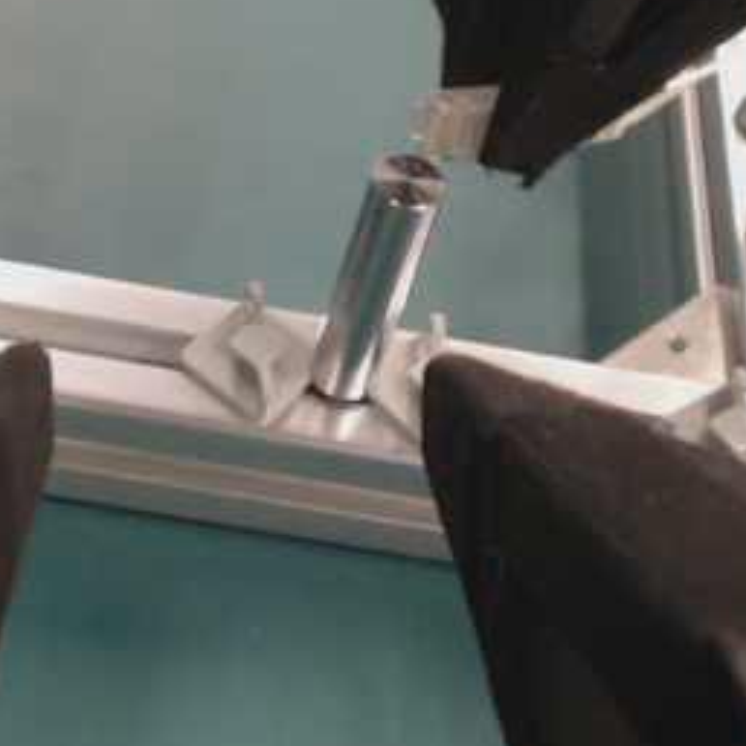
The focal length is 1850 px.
Edge to edge, how wide is the short metal post located at x=404, y=193?
Looks like 12 mm.
what is distance of the short metal post located at x=404, y=193 to the camera
Approximately 292 mm.
